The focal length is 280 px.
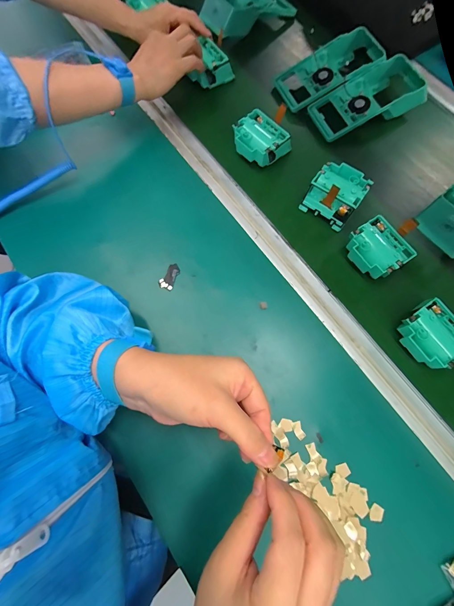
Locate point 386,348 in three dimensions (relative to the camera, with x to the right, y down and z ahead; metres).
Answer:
(0.223, 0.063, 0.391)

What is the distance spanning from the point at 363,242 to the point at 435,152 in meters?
0.262

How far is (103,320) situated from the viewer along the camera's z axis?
11.11 inches

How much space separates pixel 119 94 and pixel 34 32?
30.8 cm

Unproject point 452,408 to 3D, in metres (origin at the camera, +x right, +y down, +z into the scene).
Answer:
(0.295, 0.138, 0.367)

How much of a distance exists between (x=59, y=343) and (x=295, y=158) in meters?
0.447

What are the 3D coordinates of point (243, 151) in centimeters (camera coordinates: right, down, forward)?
(2.6, -24.1, 44.8)

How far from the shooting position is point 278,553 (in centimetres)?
16.6

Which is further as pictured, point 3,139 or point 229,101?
point 229,101

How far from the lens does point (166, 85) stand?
434 mm

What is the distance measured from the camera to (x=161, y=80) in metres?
0.424

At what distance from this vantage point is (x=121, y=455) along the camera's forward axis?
0.363 metres

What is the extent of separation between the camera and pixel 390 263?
0.372m

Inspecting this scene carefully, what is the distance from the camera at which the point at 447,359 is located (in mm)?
335

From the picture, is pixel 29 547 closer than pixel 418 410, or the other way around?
pixel 29 547

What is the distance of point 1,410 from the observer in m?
0.224

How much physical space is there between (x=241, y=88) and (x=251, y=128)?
5.90 inches

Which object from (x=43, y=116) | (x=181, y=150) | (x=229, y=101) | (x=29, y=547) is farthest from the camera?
(x=229, y=101)

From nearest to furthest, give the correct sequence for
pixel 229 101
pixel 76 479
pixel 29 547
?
pixel 29 547 → pixel 76 479 → pixel 229 101

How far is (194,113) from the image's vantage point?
1.672ft

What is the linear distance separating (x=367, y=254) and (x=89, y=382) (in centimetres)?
36.3

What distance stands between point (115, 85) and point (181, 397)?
17.20 inches

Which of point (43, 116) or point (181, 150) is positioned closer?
point (43, 116)
